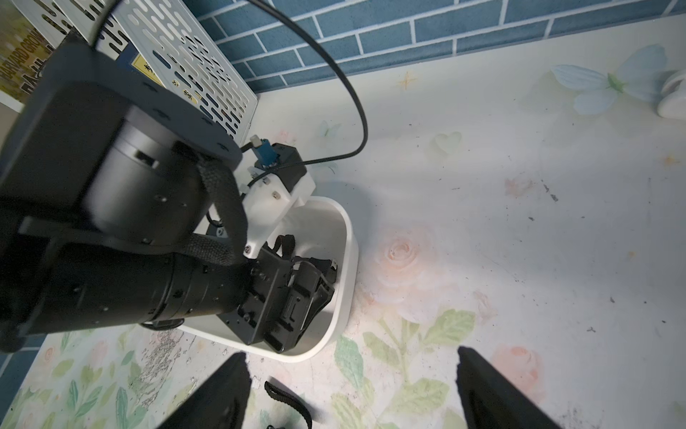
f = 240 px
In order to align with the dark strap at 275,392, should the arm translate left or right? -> Left
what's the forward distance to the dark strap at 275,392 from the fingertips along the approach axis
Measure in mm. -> 108mm
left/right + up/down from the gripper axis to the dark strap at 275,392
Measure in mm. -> 86mm left; 207mm down
